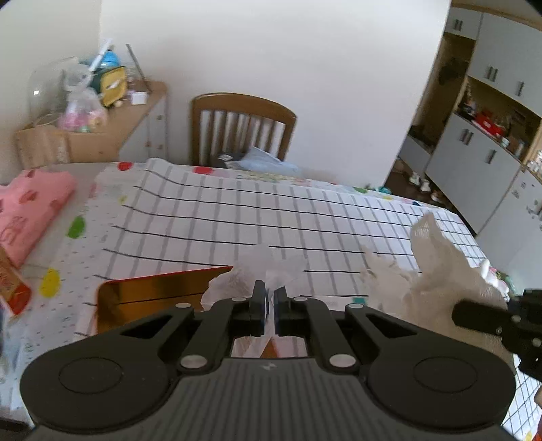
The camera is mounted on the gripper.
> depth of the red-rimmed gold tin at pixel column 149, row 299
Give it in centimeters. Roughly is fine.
29
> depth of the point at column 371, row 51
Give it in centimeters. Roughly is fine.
91
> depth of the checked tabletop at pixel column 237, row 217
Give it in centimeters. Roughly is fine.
46
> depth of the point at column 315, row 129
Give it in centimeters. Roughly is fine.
119
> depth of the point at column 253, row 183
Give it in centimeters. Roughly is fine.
54
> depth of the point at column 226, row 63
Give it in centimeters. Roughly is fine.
91
